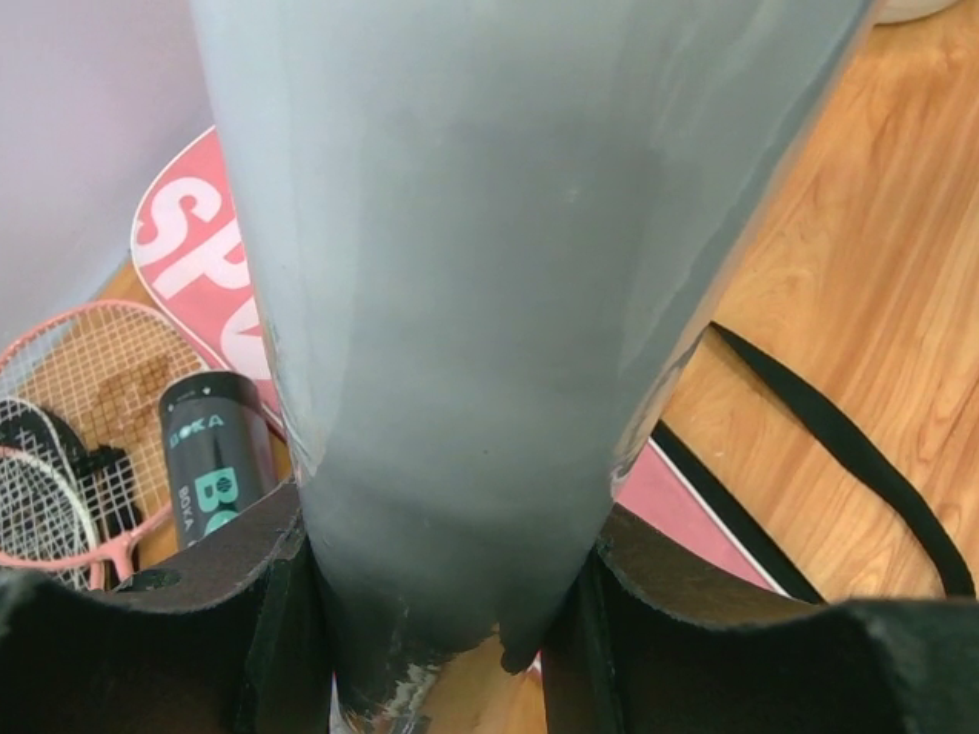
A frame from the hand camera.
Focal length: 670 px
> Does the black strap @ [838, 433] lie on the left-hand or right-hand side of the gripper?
right
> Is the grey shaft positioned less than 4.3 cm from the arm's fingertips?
no
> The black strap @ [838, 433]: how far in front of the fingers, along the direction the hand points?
around 11.4 cm
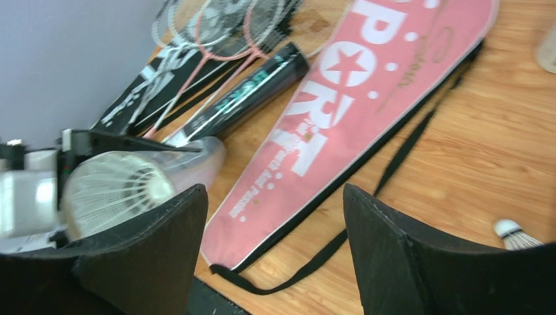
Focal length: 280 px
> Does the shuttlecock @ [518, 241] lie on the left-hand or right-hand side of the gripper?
right
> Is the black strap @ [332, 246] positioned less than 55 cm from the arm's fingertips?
yes
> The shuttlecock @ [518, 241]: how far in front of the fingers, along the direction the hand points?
around 6.4 cm
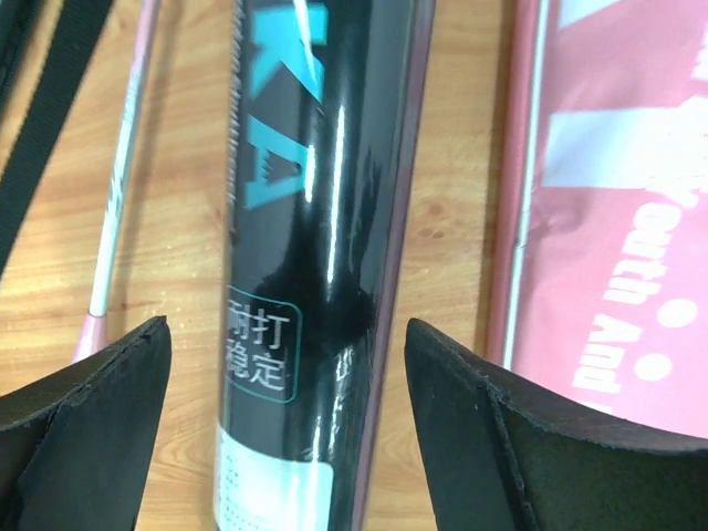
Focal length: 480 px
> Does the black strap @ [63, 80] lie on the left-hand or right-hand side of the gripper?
left
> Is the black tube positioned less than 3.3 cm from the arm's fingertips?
no
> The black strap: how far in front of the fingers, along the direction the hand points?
around 12.2 cm
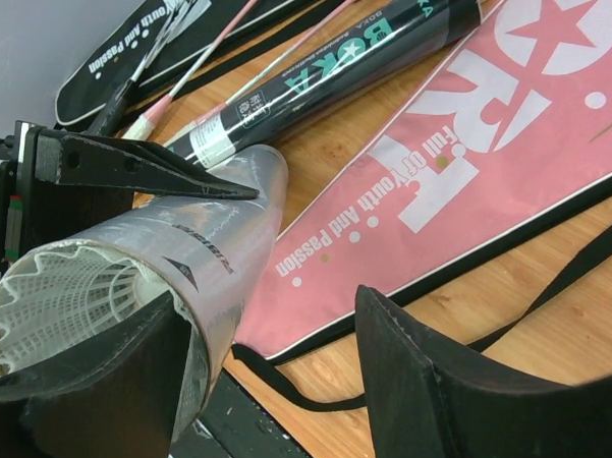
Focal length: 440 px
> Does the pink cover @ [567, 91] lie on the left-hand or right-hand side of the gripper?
right
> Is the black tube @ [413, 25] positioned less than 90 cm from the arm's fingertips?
yes
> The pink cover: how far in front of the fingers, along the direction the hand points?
around 27.6 cm
